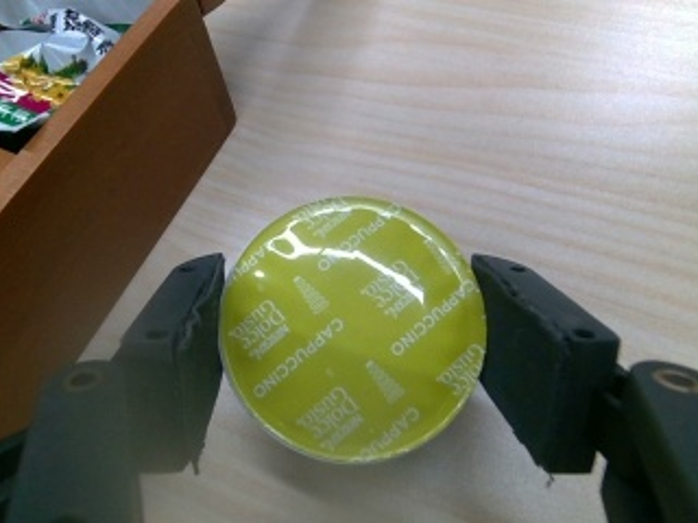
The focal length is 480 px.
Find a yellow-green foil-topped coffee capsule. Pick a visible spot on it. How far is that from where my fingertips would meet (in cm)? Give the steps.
Where the fingertips would meet: at (342, 288), depth ≈ 11.2 cm
Yellow-green foil-topped coffee capsule: at (352, 330), depth ≈ 8.1 cm
Ahead = object depth - fingertip depth = 8.1 - 11.2 = -3.1 cm
Right of the fingertips ≈ -0.1 cm
Down from the fingertips ≈ 0.5 cm
Total distance = √(ahead² + right² + down²) = √((-3.1)² + (-0.1)² + 0.5²) = 3.1 cm
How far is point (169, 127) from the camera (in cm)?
13.8
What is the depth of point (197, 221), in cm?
15.3
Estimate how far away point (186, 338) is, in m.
0.071
